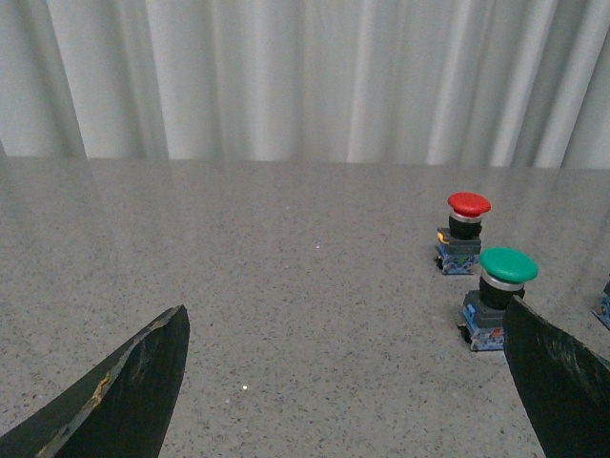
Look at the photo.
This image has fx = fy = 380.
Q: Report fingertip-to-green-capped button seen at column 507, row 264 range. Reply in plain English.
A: Distance is 0.21 metres.
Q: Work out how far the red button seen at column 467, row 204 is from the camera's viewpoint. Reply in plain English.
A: Looks like 0.35 metres.
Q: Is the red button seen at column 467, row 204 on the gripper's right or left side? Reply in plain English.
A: Right.
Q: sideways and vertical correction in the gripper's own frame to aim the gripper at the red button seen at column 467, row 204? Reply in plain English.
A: Shift 0.14 metres to the right and 0.08 metres down.
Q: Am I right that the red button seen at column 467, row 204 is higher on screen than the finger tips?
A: Yes.
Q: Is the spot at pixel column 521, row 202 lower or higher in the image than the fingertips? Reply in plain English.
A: In the image, the spot at pixel column 521, row 202 appears higher than the fingertips.
